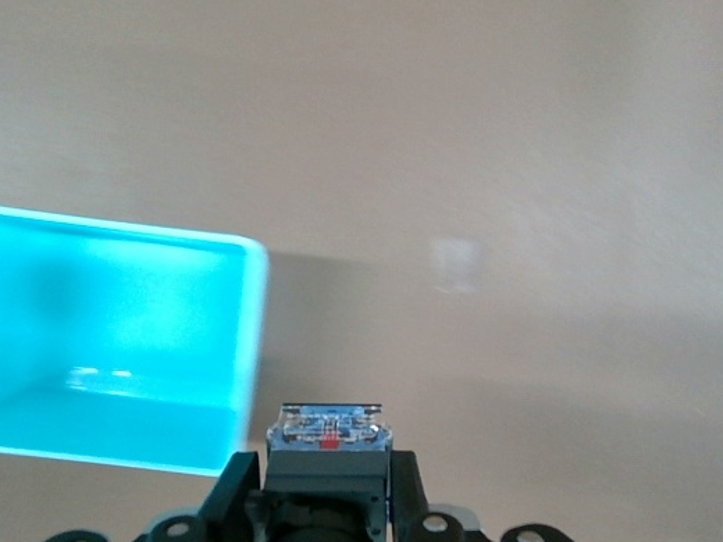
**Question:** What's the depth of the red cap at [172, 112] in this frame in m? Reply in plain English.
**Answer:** This image doesn't seem to have a red cap in it.

**Question:** How far does the camera sit from the cyan box at [82, 342] in m? Reply in plain English.
**Answer:** It's about 0.304 meters away.

**Question:** How far from the camera would you say the point at [698, 128] is in m? Reply in plain English.
**Answer:** Looks like 0.313 meters.

